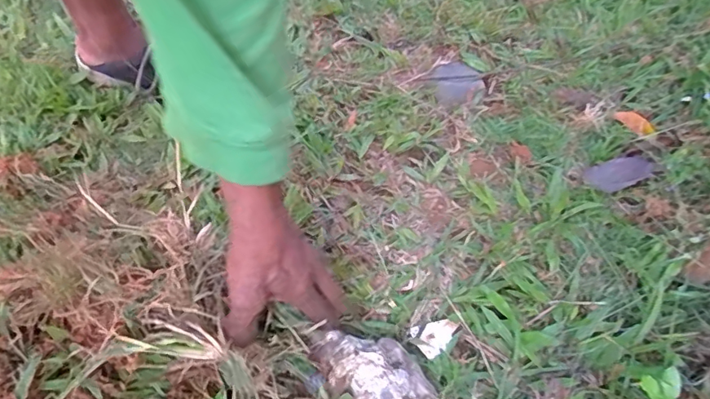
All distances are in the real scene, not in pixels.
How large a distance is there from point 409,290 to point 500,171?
0.198 m

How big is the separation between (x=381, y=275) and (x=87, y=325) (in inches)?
11.12

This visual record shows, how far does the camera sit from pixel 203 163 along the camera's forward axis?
358 mm

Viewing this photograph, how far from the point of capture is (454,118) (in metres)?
0.670

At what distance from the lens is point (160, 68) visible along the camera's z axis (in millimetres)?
328

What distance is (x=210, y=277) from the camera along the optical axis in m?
0.431

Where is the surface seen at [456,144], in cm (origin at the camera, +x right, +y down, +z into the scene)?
(12.8, -6.9, 64.5)

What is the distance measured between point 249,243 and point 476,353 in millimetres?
252

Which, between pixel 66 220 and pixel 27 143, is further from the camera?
pixel 27 143

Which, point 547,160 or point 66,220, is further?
point 547,160

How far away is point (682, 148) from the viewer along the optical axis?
23.64 inches

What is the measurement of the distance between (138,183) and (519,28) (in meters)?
0.554

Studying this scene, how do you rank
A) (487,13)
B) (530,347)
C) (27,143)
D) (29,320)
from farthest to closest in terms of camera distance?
(487,13) → (27,143) → (530,347) → (29,320)

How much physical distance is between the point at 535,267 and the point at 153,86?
510 mm

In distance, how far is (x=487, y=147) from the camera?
2.109 feet

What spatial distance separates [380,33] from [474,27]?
5.33 inches

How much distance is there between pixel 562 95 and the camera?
0.671 metres

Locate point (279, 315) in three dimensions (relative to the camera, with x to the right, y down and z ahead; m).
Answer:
(-0.067, 0.103, 0.458)

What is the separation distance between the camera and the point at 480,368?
488mm

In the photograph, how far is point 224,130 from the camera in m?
0.327

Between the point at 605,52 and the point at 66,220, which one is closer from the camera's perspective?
the point at 66,220

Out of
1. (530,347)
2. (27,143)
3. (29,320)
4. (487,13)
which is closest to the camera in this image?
(29,320)

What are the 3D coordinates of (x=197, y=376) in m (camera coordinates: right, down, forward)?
(-0.128, 0.144, 0.420)
